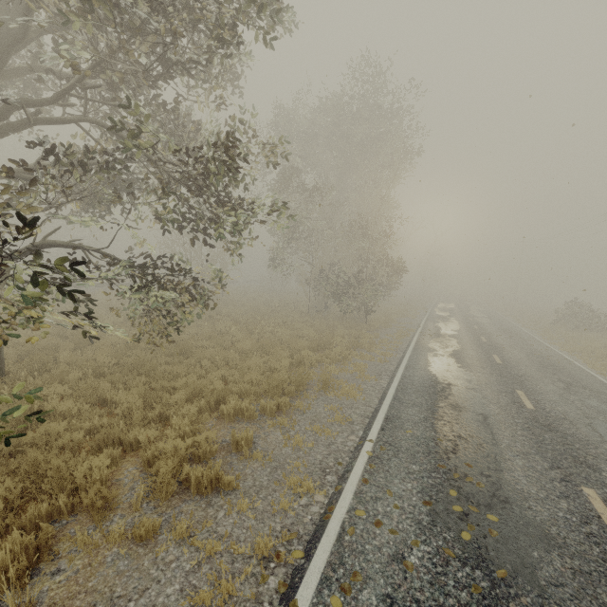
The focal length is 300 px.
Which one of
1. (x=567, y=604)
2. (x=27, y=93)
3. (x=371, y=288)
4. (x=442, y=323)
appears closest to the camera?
(x=567, y=604)

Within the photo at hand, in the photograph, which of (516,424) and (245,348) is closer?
(516,424)

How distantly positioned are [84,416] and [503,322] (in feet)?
98.2

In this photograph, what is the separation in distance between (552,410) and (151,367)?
37.8ft

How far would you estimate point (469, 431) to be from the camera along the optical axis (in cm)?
690

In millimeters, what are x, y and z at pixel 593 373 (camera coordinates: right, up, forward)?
(12329, -2966, 12914)

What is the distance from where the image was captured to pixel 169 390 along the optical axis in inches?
318

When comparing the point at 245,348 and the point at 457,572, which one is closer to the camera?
the point at 457,572

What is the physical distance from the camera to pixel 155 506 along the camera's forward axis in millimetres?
4461

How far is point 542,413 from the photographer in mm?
8055

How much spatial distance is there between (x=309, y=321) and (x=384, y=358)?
8161 millimetres

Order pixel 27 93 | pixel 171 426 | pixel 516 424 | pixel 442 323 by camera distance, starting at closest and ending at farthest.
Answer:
pixel 171 426 < pixel 516 424 < pixel 27 93 < pixel 442 323

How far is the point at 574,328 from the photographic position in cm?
2550

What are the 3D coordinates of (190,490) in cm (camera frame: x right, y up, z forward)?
(-180, -298, 482)

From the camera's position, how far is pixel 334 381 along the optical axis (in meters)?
10.0

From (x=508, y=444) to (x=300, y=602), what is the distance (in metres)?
5.45

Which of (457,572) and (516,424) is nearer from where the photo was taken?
(457,572)

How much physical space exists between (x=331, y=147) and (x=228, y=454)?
21.4m

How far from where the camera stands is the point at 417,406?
812 centimetres

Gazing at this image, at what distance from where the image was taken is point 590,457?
20.1ft

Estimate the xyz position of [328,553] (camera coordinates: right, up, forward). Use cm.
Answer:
(31, -310, 376)

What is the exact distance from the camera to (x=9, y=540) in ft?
11.3
